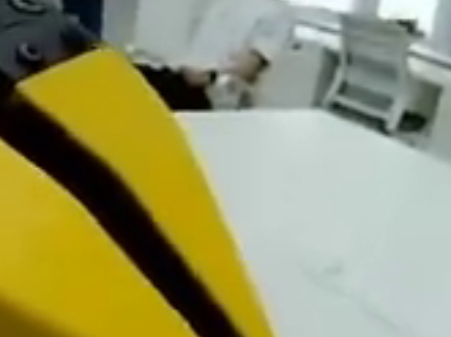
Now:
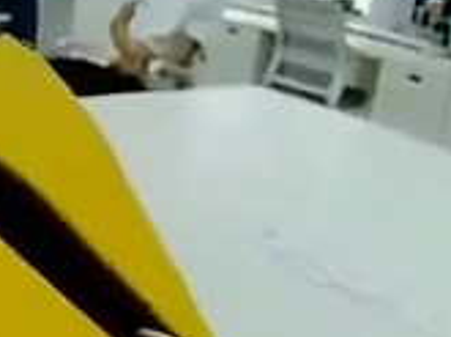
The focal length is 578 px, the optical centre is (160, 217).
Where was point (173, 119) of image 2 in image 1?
[247, 138]
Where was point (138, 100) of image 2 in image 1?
[216, 117]
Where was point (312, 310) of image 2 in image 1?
out of view
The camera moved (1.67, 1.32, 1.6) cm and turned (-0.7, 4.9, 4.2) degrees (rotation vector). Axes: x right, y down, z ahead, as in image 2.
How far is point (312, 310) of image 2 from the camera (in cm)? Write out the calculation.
In image 1: out of view, so can't triangulate
Depth ≈ 39.6 cm
